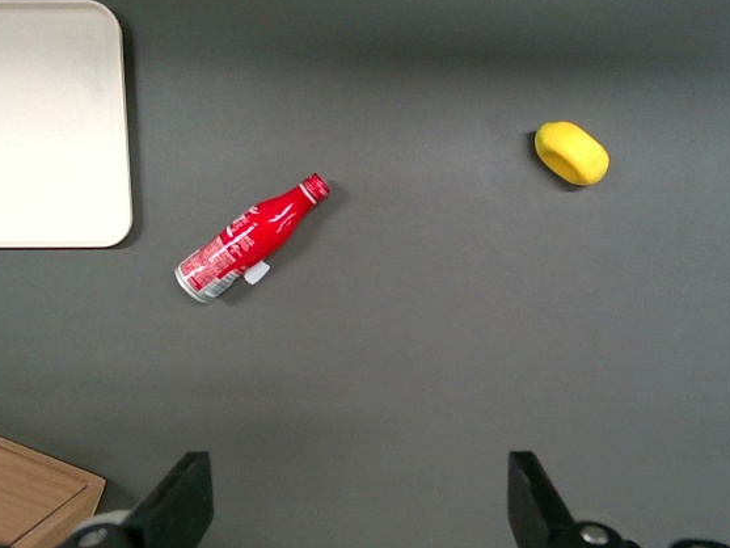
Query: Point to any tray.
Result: x=39, y=123
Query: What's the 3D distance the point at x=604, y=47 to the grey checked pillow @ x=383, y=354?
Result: I can't find the grey checked pillow in this picture.
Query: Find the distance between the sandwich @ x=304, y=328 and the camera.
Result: The camera can't see the sandwich from here.
